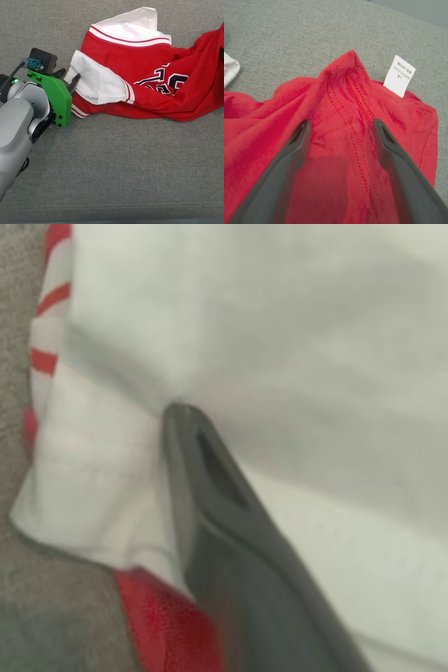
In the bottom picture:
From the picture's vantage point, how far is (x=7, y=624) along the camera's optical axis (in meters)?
0.098

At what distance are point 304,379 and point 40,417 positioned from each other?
42mm

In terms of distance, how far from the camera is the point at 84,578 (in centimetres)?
10.4

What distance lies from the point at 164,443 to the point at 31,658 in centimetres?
4.1

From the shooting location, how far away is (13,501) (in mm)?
102

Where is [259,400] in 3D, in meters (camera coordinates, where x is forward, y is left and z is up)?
(0.098, -0.005, 0.007)

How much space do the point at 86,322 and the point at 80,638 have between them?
0.051 meters

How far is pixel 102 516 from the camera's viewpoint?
0.100 m

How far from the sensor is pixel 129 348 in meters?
0.093

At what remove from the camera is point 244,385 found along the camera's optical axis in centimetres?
9.7

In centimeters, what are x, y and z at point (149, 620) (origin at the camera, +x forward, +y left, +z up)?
(10.1, 1.2, -2.8)

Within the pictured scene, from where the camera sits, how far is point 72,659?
0.329ft

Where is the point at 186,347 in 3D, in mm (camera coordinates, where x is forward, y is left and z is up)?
(96, 6, 15)

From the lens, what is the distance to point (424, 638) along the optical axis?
10.0 centimetres

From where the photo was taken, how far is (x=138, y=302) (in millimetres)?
92
